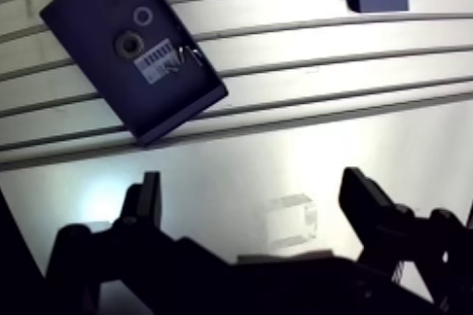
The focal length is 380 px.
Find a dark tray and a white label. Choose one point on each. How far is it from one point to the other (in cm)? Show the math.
Dark tray: at (83, 18), depth ≈ 41.5 cm
White label: at (155, 54), depth ≈ 43.6 cm
Offset in the image plane ≈ 9.5 cm
Depth offset = 43.6 - 41.5 = 2.1 cm
Distance = √(offset in the image plane² + depth offset²) = √(9.5² + 2.1²) = 9.7 cm
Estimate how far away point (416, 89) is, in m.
0.466
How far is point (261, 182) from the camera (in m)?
0.507
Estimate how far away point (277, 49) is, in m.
0.442
